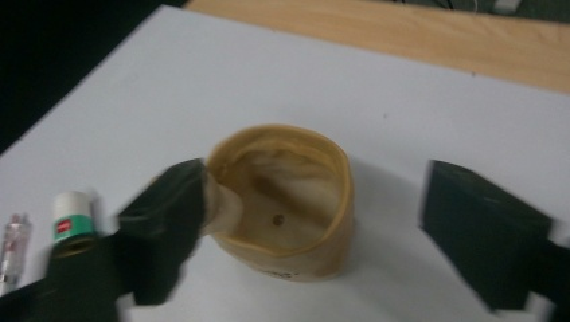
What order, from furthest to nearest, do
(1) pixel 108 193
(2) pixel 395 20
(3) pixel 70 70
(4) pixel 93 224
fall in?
1. (3) pixel 70 70
2. (2) pixel 395 20
3. (1) pixel 108 193
4. (4) pixel 93 224

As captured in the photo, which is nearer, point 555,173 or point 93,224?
point 555,173

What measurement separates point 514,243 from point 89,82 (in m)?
0.432

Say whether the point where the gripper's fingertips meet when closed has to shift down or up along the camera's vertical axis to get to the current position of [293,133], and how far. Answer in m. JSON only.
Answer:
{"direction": "up", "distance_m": 0.021}

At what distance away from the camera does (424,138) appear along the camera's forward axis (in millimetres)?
211

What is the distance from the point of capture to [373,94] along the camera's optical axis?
0.242m

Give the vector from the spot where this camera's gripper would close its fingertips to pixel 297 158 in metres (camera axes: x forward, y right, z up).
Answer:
(0.058, -0.001, 0.008)

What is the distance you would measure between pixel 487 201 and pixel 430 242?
123mm

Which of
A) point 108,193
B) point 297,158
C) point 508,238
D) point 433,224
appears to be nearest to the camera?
point 508,238

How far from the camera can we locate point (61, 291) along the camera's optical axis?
0.048m

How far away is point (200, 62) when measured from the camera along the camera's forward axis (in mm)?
323

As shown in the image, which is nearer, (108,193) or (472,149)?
(472,149)

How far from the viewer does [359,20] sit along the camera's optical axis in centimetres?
32.1

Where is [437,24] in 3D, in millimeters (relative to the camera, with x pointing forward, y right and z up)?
(290, 153, 136)

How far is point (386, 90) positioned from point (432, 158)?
0.071m

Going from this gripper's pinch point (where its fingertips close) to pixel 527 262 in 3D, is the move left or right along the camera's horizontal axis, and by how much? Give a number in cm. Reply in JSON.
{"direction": "right", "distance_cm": 4.2}

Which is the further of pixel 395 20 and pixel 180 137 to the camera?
pixel 395 20

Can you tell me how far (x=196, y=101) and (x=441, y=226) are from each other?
26.0cm

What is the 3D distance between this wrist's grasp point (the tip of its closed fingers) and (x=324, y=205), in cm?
9.1

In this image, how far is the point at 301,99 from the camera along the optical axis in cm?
25.9

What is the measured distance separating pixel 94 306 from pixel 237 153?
0.118 metres

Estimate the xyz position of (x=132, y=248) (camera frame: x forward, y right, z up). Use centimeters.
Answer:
(6.2, -3.3, -1.9)

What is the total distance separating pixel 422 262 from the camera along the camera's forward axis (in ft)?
0.566

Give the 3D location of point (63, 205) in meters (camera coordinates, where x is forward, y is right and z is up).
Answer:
(0.234, -0.178, -0.037)

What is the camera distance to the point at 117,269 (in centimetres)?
6.2

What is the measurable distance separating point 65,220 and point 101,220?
1.06 inches

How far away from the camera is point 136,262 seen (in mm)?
63
